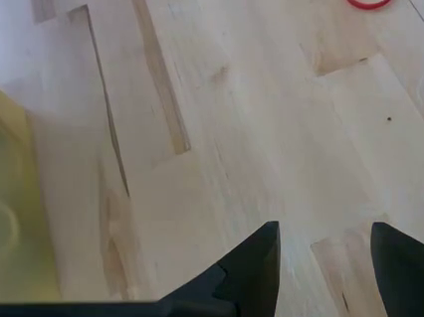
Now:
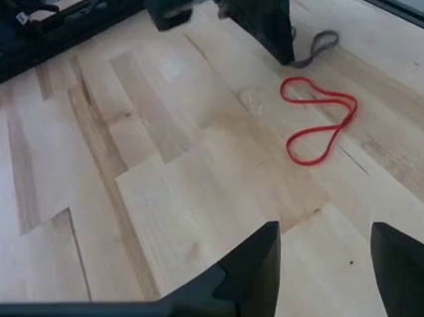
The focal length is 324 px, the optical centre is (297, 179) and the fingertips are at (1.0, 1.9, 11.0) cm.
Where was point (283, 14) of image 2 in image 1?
out of view
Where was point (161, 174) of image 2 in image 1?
out of view
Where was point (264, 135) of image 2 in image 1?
out of view
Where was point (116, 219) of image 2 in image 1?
[140, 27]
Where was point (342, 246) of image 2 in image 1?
[384, 102]
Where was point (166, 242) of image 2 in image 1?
[191, 60]
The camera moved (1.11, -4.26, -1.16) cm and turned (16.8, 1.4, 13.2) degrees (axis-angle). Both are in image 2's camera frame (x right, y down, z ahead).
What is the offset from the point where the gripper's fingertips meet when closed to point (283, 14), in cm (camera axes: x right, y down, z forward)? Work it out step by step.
Match in image 1: out of view, so can't triangulate
Depth ≈ 29.1 cm
Right of the camera ≈ -1.3 cm
Down from the camera ≈ -15.0 cm
From the fingertips = (right, down, depth) − fingertips = (-1.3, -15.0, 29.1) − (1.0, 1.9, 11.0) = (-2.3, -16.9, 18.1) cm
Between the fingers? no
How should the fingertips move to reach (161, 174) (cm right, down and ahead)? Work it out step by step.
Match in image 1: out of view, so can't triangulate
Depth ≈ 27.4 cm
Right of the camera = (x − centre x) × depth ÷ focal length = (161 − 297) × 27.4 ÷ 324 = -11.5 cm
Down from the camera = (y − centre y) × depth ÷ focal length = (174 − 179) × 27.4 ÷ 324 = -0.4 cm
From the fingertips = (right, down, depth) − fingertips = (-11.5, -0.4, 27.4) − (1.0, 1.9, 11.0) = (-12.5, -2.3, 16.4) cm
Between the fingers? no
